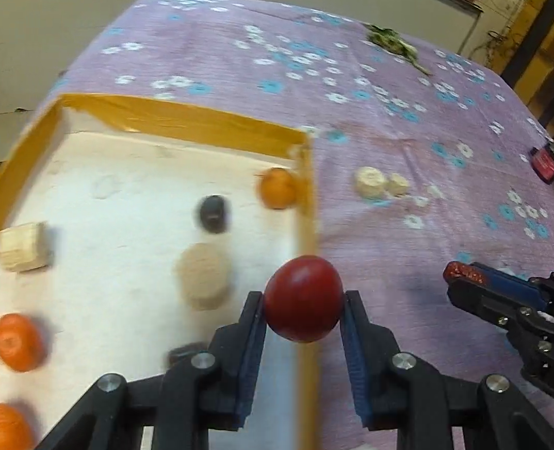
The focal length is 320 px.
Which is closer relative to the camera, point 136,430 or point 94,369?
point 136,430

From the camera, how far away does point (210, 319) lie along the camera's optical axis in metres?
0.192

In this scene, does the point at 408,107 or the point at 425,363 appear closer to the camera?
the point at 425,363

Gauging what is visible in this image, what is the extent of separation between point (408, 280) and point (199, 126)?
213mm

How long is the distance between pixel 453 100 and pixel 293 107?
322 mm

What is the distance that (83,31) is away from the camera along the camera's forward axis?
0.993m

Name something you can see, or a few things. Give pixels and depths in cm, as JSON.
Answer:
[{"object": "purple worktop", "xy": [410, 131], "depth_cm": 35.5}, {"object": "tray", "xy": [307, 193], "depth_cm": 22.2}, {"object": "tomato", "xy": [303, 299], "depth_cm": 10.3}]

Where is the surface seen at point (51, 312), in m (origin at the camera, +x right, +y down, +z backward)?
(-0.149, 0.058, -0.164)

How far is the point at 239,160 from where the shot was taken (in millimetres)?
271

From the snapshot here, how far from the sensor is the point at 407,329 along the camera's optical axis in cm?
21.3

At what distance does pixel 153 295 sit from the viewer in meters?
0.191

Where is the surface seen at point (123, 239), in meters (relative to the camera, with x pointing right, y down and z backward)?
(-0.109, 0.011, -0.207)

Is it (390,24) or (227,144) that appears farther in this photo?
(390,24)

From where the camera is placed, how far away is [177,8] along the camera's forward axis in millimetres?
445

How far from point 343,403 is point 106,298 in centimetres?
16.7

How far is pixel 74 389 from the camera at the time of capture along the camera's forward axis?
0.470 ft

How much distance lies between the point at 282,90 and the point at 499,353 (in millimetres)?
360

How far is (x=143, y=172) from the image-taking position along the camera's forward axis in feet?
0.794
